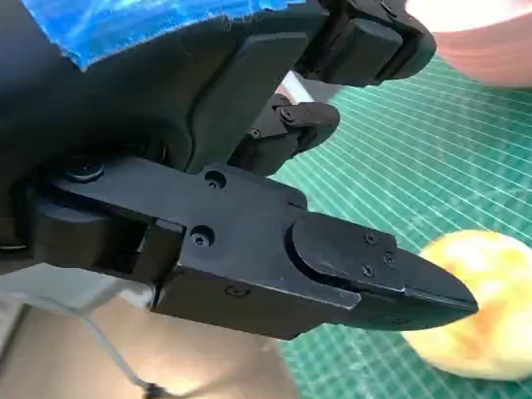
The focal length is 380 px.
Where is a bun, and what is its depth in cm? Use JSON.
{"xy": [496, 318], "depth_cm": 16.4}
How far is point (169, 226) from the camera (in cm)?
6.4
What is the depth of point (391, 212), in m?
0.303
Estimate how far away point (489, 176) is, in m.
0.270
